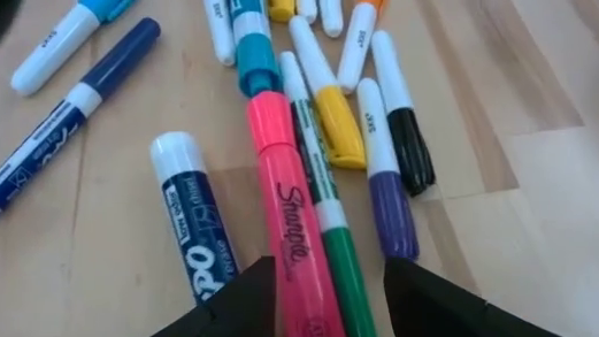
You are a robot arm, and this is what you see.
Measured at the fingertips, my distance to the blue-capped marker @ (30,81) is 0.156 metres.
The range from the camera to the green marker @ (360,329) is 0.117 metres.
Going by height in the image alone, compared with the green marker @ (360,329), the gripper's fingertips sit higher.
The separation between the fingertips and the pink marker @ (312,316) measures 0.015 metres.
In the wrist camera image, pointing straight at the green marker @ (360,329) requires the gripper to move down.
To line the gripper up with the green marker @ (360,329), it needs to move 0.009 metres to the right.
